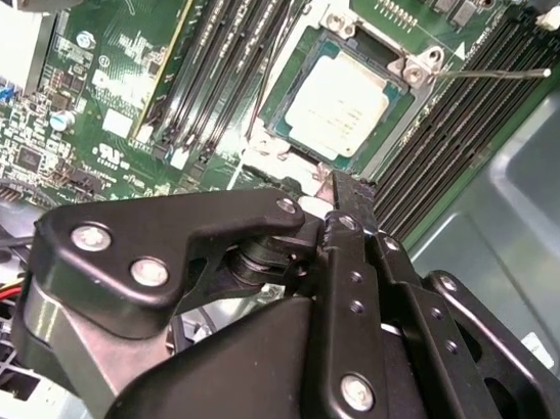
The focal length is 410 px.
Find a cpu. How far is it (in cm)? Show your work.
Position in the image: (337, 103)
Edge pixels: (310, 148), (361, 71)
Size in pixels = sqrt((361 - 310)^2 + (148 - 71)^2) = 92 px
Actual size: about 4.6 cm
Distance = focal length * actual size / size in pixels = 410 * 4.6 / 92 = 20.5 cm
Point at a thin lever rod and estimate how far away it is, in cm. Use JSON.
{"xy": [496, 74], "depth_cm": 19.7}
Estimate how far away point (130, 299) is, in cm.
6.4
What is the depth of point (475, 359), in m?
0.106
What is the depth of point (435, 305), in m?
0.099
